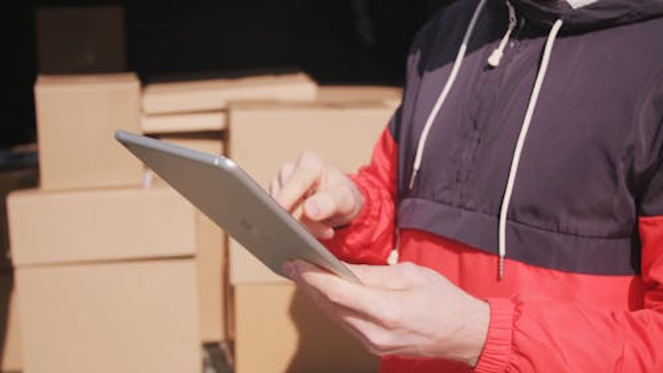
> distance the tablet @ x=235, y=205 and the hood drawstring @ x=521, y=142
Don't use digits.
thirty-two centimetres
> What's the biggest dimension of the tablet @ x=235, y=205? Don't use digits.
twenty-seven centimetres
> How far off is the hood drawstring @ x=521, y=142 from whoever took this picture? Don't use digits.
one hundred thirty-four centimetres
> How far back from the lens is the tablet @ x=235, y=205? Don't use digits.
one hundred twenty-three centimetres
